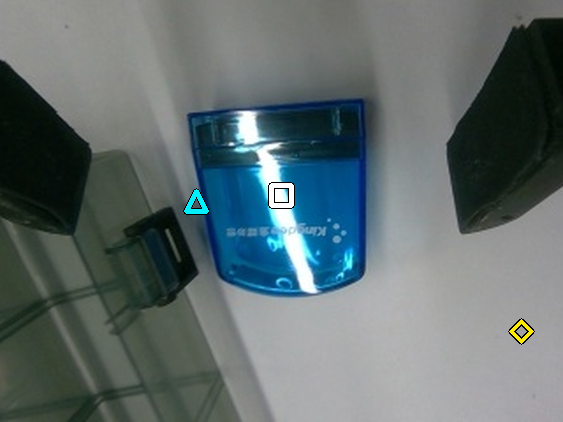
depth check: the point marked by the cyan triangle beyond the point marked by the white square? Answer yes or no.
yes

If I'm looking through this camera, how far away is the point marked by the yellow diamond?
12.8 centimeters

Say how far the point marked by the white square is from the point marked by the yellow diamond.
9.7 centimeters

